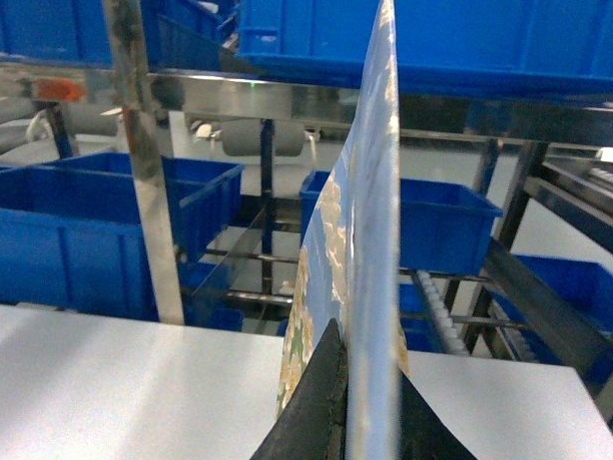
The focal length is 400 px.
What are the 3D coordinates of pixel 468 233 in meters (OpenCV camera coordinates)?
(0.370, 0.007, 0.911)

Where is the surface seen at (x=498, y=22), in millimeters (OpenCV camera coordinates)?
(174, -188, 363)

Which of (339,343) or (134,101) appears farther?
(134,101)

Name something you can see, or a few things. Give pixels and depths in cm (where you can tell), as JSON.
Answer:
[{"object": "table", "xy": [104, 391], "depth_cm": 47.9}, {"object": "flower gift bag", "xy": [369, 189]}]

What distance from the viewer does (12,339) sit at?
0.54m

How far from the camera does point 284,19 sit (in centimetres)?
38.3

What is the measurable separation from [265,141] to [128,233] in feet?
1.97

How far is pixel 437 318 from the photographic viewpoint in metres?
0.76

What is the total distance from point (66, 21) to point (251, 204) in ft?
2.15

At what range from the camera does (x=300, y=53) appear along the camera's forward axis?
39.2 cm

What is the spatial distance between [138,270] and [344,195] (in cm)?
56.1

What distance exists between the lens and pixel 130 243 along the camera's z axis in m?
0.61

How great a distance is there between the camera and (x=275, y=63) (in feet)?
1.31

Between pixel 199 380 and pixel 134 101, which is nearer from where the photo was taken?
pixel 134 101

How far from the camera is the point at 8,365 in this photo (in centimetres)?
50.8

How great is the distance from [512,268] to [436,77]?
2.196ft

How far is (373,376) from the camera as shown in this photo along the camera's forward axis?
0.07 metres

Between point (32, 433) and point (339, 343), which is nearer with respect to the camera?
point (339, 343)
